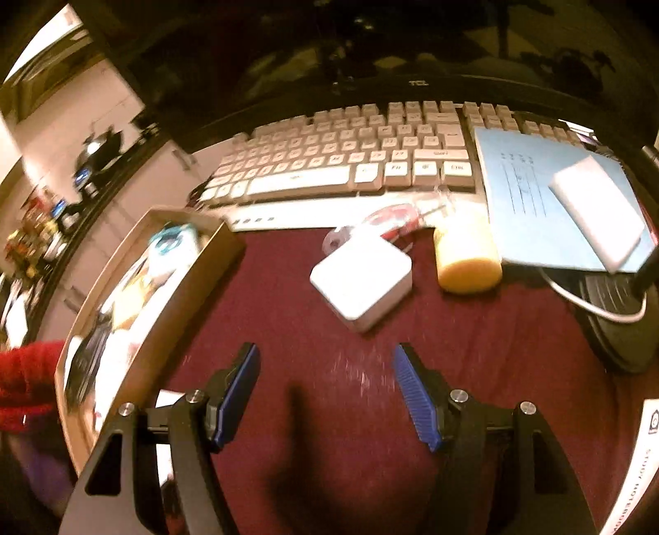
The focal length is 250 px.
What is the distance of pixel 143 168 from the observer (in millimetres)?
762

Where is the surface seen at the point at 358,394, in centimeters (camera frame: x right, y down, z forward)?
(1.8, 6.5, 13.0)

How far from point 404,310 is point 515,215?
0.322 feet

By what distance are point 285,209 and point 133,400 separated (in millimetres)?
224

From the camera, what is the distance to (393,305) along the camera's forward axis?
15.0 cm

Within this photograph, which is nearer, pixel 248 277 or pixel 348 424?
pixel 348 424

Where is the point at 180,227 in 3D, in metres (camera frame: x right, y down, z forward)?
(-0.163, -0.057, 0.245)

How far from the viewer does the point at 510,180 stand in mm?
135

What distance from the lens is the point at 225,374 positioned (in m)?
0.085

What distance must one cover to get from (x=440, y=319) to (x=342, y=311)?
0.059 meters

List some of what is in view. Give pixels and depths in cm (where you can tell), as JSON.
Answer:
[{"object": "yellow cylinder", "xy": [467, 263], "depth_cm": 12.2}, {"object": "white keyboard", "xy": [350, 164], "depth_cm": 20.5}, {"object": "white block", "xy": [597, 210]}, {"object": "tray", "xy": [193, 280], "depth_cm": 18.6}, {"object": "blue sheet", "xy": [531, 197], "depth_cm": 12.6}, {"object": "white square box", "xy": [363, 280], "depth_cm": 14.2}]

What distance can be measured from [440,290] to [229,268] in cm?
17.5

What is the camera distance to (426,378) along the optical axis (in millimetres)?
83

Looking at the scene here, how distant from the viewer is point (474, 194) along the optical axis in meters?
0.169

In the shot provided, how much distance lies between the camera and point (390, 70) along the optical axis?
0.185 metres

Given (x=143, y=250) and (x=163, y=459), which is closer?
(x=163, y=459)

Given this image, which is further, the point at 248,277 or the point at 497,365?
the point at 248,277

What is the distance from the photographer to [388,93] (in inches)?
8.26
